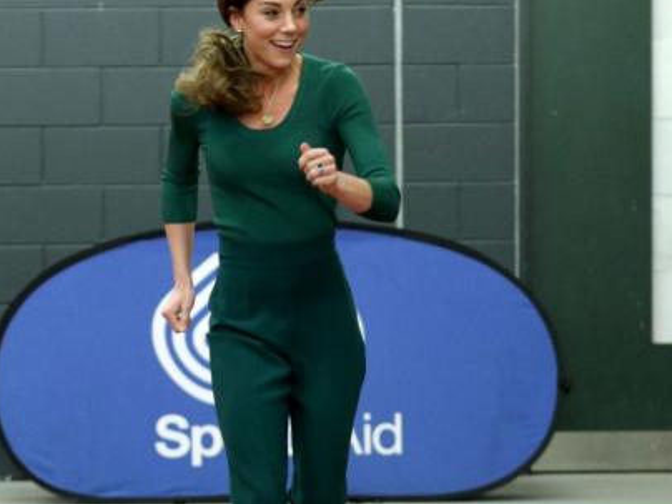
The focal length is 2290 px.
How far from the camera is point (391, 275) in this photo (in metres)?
9.24

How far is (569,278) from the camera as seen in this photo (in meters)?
9.92

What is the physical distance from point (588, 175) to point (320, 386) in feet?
15.9

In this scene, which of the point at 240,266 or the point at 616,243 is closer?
the point at 240,266

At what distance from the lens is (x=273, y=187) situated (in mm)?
5193

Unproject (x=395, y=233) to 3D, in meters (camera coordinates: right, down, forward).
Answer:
(0.24, -0.07, 9.30)

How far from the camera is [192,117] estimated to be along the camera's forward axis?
5.33 m

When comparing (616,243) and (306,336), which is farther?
(616,243)

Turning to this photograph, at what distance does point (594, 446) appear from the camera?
993cm

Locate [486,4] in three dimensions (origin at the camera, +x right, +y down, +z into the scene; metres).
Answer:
(0.64, -1.05, 9.78)

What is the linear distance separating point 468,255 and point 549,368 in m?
0.57

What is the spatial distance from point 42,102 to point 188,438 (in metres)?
1.66

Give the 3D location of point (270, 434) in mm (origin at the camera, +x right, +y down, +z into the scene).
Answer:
(-150, 418, 5210)

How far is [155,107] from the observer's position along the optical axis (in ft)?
32.0

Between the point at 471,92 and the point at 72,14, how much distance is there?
68.1 inches

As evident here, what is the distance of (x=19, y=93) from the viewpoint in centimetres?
970

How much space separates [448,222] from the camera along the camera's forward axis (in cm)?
980

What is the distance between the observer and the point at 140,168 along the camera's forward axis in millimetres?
9745

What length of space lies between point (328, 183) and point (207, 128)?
510 mm

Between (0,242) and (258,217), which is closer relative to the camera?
(258,217)

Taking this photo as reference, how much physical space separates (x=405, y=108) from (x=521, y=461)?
165 centimetres
